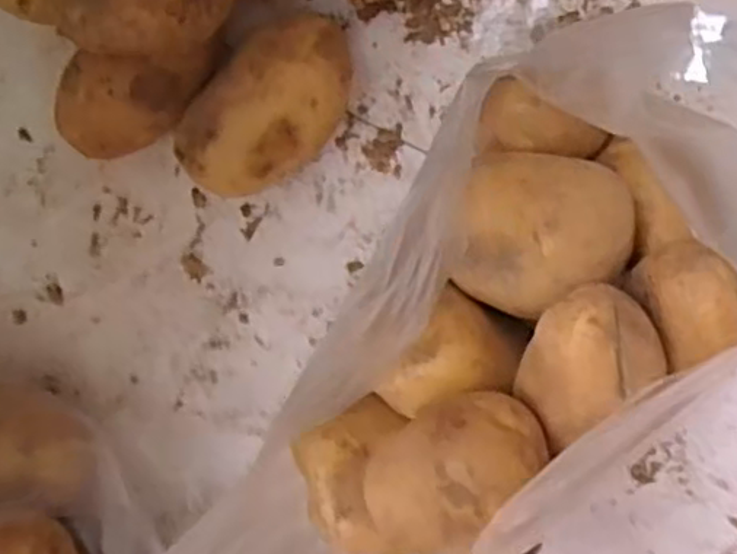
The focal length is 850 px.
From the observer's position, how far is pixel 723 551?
600mm

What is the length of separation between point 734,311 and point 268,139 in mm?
284

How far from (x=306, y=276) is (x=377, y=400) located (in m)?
0.149

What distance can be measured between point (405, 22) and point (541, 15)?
0.294 ft

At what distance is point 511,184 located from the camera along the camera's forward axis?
433 mm

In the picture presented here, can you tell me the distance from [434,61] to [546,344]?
218mm

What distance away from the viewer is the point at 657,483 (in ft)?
1.954

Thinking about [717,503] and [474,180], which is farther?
[717,503]

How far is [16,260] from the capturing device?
0.630 metres

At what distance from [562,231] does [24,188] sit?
0.394 m

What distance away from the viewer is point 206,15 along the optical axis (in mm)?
472

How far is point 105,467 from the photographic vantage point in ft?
1.899

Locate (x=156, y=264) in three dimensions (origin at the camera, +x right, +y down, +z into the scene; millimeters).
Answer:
(-148, -13, 621)

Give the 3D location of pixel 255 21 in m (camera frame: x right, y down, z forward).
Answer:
(-0.074, -0.171, 0.552)

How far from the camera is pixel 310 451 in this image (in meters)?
0.496

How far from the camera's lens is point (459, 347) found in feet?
1.492

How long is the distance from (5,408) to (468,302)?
0.317 meters

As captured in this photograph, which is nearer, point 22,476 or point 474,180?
point 474,180

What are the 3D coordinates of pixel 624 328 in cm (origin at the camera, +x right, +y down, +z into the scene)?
(12.4, 2.3, 41.0)

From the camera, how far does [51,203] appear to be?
62.1 cm

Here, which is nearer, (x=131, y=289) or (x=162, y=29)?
(x=162, y=29)
